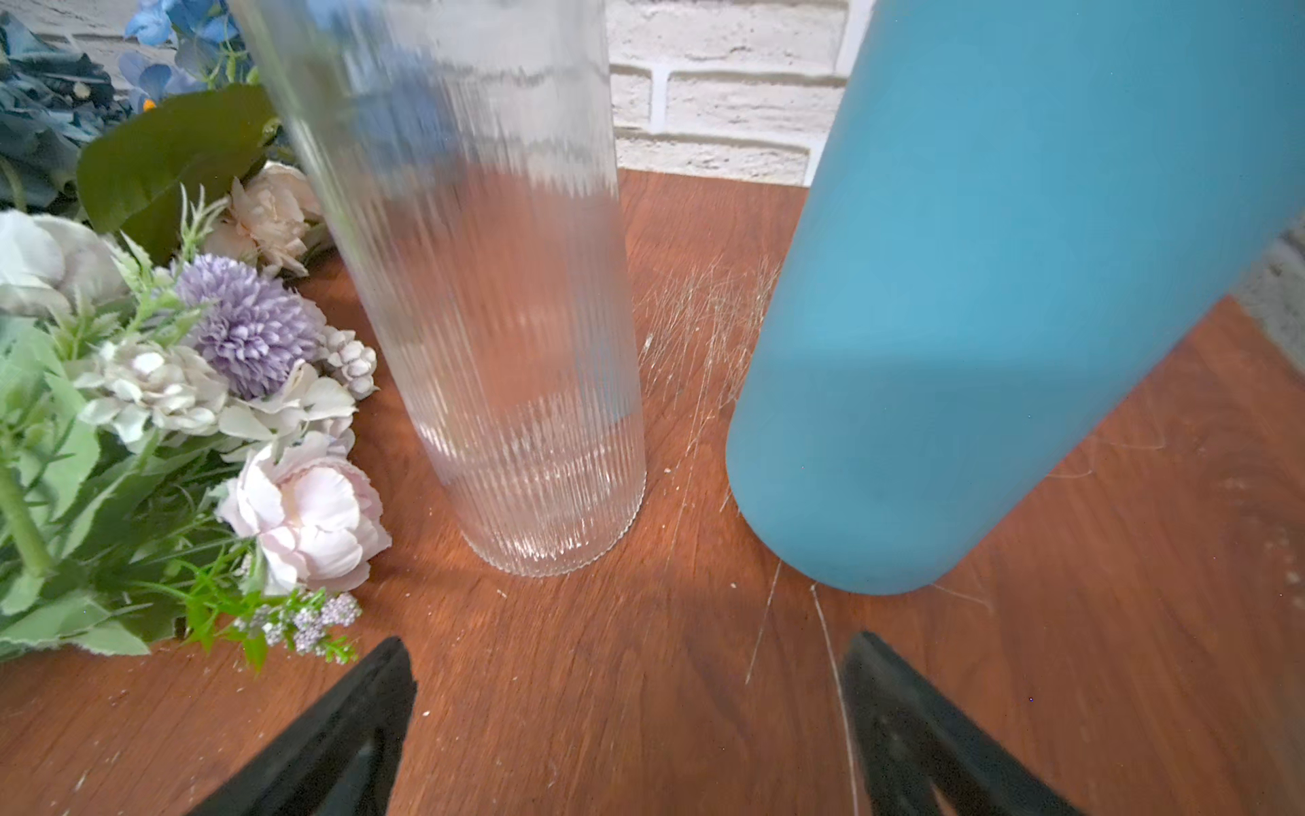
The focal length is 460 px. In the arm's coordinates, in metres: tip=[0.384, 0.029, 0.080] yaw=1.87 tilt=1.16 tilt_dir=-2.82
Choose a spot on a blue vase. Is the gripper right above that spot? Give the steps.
Blue vase: pixel (1062, 174)
Where the gripper would land: (633, 718)
Error right in the image ≈ 0.076 m
Error up in the image ≈ 0.052 m
Image right, in the arm's axes = (cos(yaw), sin(yaw)) = (cos(1.87), sin(1.87)) = (-0.295, 0.956)
Image up, in the arm's axes = (-sin(yaw), cos(yaw)) = (-0.956, -0.295)
Move = error right × image right + error up × image up = 0.076 × (-0.295, 0.956) + 0.052 × (-0.956, -0.295) = (-0.072, 0.057) m
Target = tip + move = (0.384, 0.029) + (-0.072, 0.057) = (0.312, 0.086) m
Distance to move = √((-0.072)² + 0.057²) = 0.092 m
Lined up (within 0.02 m)? 0.092 ≥ 0.02, so no
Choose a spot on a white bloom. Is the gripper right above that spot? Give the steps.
White bloom: pixel (301, 500)
Where the gripper would land: (633, 718)
Error right in the image ≈ -0.108 m
Error up in the image ≈ 0.053 m
Image right, in the arm's axes = (cos(yaw), sin(yaw)) = (cos(1.87), sin(1.87)) = (-0.295, 0.956)
Image up, in the arm's axes = (-sin(yaw), cos(yaw)) = (-0.956, -0.295)
Move = error right × image right + error up × image up = -0.108 × (-0.295, 0.956) + 0.053 × (-0.956, -0.295) = (-0.019, -0.119) m
Target = tip + move = (0.384, 0.029) + (-0.019, -0.119) = (0.365, -0.090) m
Distance to move = √((-0.019)² + (-0.119)²) = 0.121 m
Lined up (within 0.02 m)? 0.121 ≥ 0.02, so no
